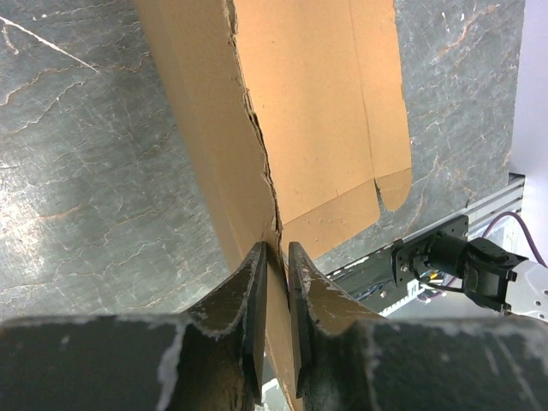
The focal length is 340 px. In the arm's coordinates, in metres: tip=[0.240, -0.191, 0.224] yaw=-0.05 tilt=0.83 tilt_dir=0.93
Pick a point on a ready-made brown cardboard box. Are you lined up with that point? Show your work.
Ready-made brown cardboard box: at (284, 87)
Where the gripper would land if lowered vertically: (163, 185)
Gap right in the picture ≈ 0.137 m
Gap up in the picture ≈ 0.098 m
Picture right, in the arm's axes = (cos(yaw), sin(yaw)) = (cos(-0.05), sin(-0.05)) = (0.999, -0.050)
Picture up, in the arm's axes = (-sin(yaw), cos(yaw)) = (0.050, 0.999)
Move = gap right × picture right + gap up × picture up = 0.137 × (0.999, -0.050) + 0.098 × (0.050, 0.999) = (0.142, 0.091) m
Target = tip + move = (0.240, -0.191) + (0.142, 0.091) = (0.382, -0.100) m
Length of the move = √(0.142² + 0.091²) = 0.169 m
Lined up (within 0.02 m)? 0.169 ≥ 0.02, so no
